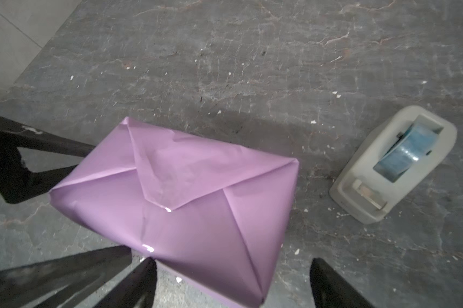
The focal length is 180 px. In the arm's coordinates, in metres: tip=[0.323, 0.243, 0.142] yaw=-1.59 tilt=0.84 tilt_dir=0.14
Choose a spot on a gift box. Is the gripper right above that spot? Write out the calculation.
Gift box: pixel (190, 198)
Where the gripper would land: (233, 266)
Gap right in the picture ≈ -0.023 m
Gap up in the picture ≈ 0.032 m
Picture right, in the arm's axes = (cos(yaw), sin(yaw)) = (cos(-1.59), sin(-1.59)) = (-0.019, -1.000)
Picture up, in the arm's axes = (-sin(yaw), cos(yaw)) = (1.000, -0.019)
Move = gap right × picture right + gap up × picture up = -0.023 × (-0.019, -1.000) + 0.032 × (1.000, -0.019) = (0.032, 0.022) m
New position = tip + move = (0.323, 0.243) + (0.032, 0.022) = (0.355, 0.265) m
Length of the move = √(0.032² + 0.022²) = 0.039 m
Lined up (within 0.02 m)? 0.039 ≥ 0.02, so no
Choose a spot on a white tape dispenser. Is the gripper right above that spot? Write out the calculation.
White tape dispenser: pixel (387, 167)
Where the gripper would land: (233, 266)
Gap right in the picture ≈ 0.141 m
Gap up in the picture ≈ 0.073 m
Picture right, in the arm's axes = (cos(yaw), sin(yaw)) = (cos(-1.59), sin(-1.59)) = (-0.019, -1.000)
Picture up, in the arm's axes = (-sin(yaw), cos(yaw)) = (1.000, -0.019)
Move = gap right × picture right + gap up × picture up = 0.141 × (-0.019, -1.000) + 0.073 × (1.000, -0.019) = (0.070, -0.142) m
New position = tip + move = (0.323, 0.243) + (0.070, -0.142) = (0.393, 0.101) m
Length of the move = √(0.070² + (-0.142)²) = 0.158 m
Lined up (within 0.02 m)? 0.158 ≥ 0.02, so no
